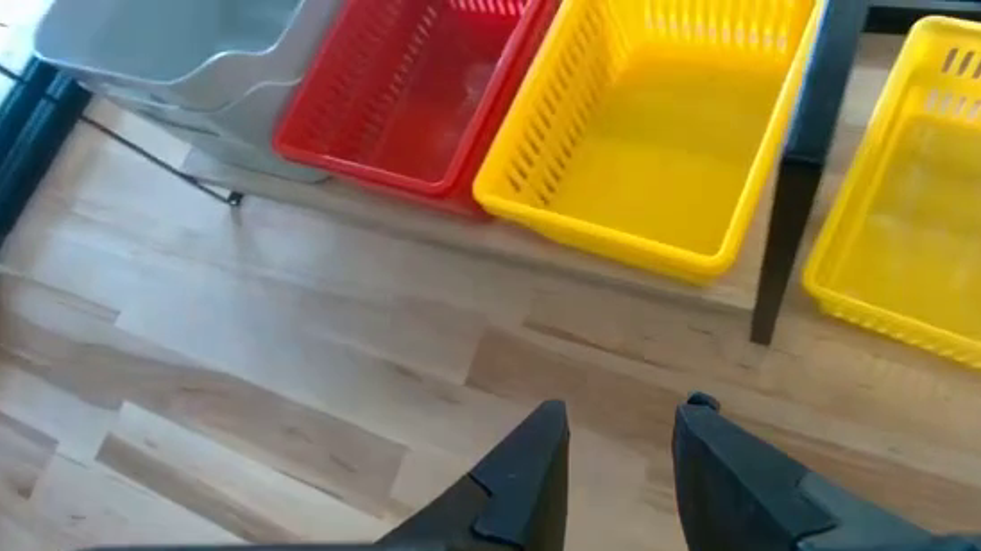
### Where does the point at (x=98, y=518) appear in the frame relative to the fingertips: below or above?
below

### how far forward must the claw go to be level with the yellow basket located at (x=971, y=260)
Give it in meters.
around 0.19 m

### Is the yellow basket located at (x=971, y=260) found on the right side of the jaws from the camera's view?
yes

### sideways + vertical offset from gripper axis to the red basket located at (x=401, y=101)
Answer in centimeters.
left 11 cm; up 6 cm

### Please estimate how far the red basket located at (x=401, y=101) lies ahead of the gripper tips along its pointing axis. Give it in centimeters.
around 28 cm

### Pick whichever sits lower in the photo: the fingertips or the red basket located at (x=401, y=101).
the fingertips

